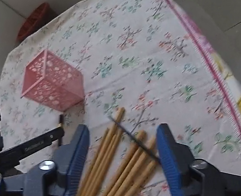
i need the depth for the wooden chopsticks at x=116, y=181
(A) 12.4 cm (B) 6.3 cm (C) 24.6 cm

C

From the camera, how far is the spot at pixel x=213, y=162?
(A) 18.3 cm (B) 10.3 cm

A

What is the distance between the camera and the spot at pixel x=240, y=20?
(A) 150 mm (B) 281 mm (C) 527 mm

C

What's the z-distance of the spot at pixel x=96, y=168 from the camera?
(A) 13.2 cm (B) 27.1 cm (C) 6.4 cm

B

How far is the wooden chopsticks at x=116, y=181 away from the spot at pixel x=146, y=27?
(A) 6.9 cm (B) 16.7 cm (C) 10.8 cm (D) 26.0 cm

D

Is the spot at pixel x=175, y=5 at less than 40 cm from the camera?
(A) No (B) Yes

B

